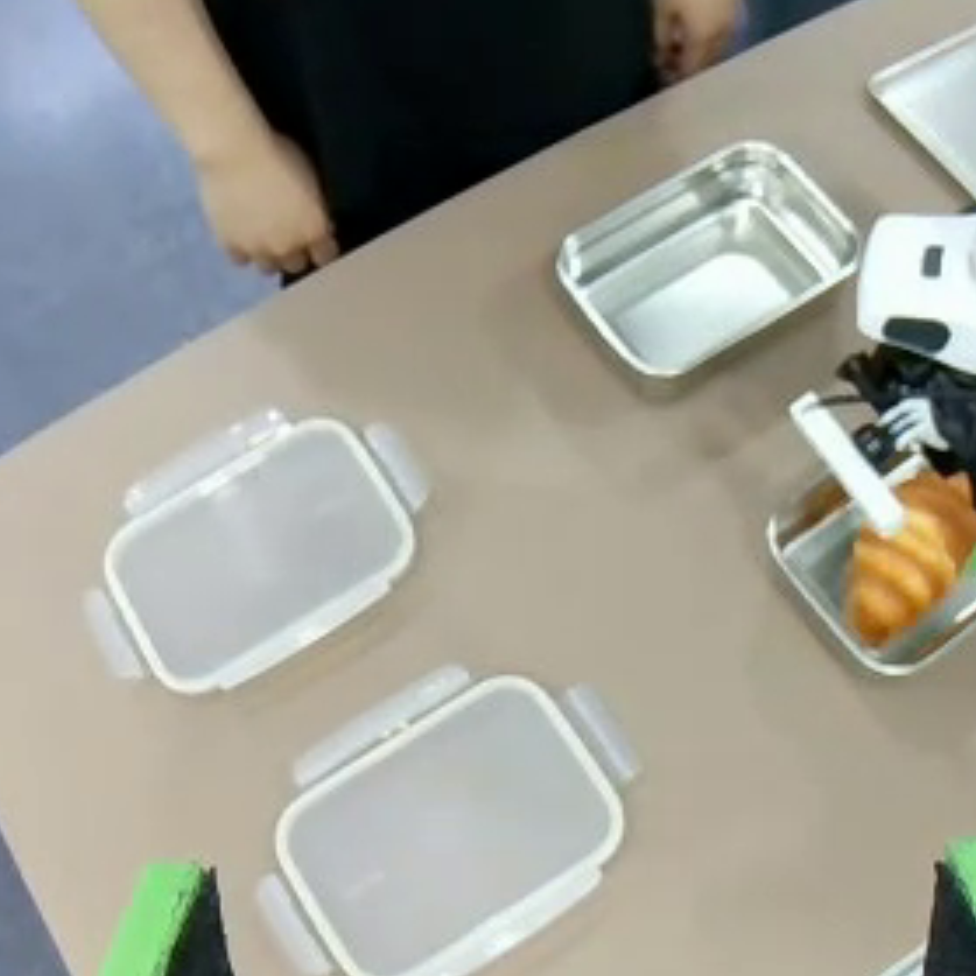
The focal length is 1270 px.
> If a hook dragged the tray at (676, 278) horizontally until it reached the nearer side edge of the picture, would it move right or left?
right
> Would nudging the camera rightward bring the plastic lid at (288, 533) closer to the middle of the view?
no
